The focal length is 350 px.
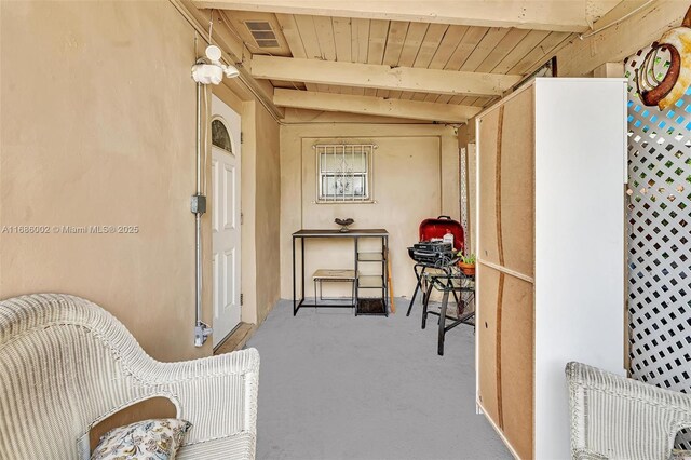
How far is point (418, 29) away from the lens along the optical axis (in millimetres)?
2479

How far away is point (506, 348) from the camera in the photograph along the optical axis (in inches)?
67.7

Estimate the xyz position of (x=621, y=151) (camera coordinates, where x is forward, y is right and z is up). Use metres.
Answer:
(1.45, 1.13, 0.32)

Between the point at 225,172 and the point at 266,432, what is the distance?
2075mm

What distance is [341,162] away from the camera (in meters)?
4.93

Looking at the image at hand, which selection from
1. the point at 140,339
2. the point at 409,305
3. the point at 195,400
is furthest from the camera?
the point at 409,305

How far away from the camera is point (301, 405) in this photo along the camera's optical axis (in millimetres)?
2207

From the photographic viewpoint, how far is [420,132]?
485 centimetres

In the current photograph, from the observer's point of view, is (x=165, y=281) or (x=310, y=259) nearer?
(x=165, y=281)

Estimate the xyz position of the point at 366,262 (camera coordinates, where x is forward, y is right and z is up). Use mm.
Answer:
(4965, 297, -464)

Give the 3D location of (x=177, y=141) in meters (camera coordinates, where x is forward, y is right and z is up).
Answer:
(1.99, -0.95, 0.50)

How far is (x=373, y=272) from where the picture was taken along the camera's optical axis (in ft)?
16.2

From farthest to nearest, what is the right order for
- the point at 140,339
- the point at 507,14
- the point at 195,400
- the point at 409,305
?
1. the point at 409,305
2. the point at 507,14
3. the point at 140,339
4. the point at 195,400

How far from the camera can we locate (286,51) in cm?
311

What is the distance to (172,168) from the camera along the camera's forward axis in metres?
1.93

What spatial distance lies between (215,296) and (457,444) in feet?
6.76

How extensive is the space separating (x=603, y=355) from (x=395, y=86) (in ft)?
8.63

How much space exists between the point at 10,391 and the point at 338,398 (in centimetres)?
176

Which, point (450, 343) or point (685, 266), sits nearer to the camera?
point (685, 266)

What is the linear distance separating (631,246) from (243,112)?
3302mm

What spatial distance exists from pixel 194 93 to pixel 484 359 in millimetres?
2347

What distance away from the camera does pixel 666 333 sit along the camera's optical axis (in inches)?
57.5

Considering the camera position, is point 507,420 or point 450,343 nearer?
point 507,420
